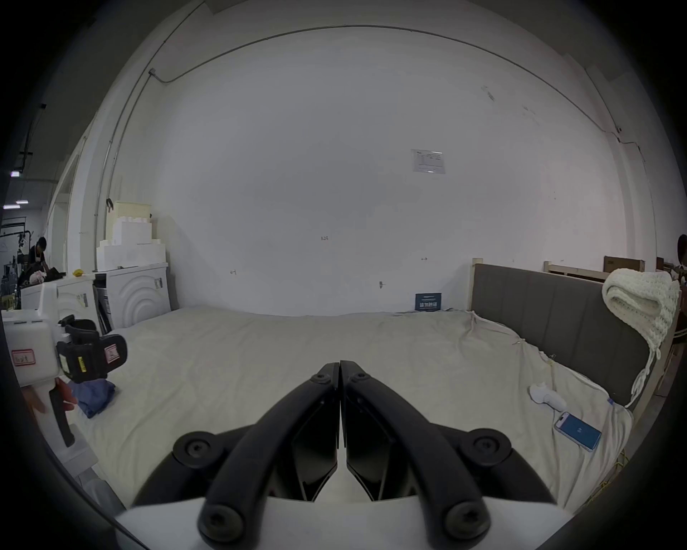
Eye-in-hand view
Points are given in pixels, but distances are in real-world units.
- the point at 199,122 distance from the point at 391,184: 170.7 centimetres
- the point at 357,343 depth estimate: 79.4 centimetres
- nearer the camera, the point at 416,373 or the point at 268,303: the point at 416,373
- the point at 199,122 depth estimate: 111.7 centimetres
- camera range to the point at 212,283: 127.5 centimetres
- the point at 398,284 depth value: 121.0 centimetres
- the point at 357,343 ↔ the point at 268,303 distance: 72.6 centimetres
